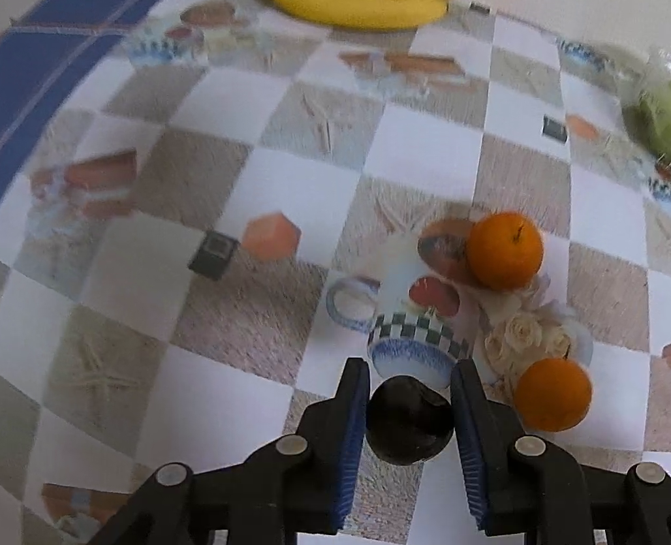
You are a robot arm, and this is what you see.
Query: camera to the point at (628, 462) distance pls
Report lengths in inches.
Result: 6.4 in.
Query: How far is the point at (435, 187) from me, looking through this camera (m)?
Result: 0.226 m.
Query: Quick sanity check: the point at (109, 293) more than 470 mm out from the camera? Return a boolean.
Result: False
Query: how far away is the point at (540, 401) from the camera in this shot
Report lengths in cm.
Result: 15.4 cm.
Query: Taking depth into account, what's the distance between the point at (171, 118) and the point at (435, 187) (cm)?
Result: 18.0 cm.
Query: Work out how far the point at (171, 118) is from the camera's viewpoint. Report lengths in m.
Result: 0.241 m.
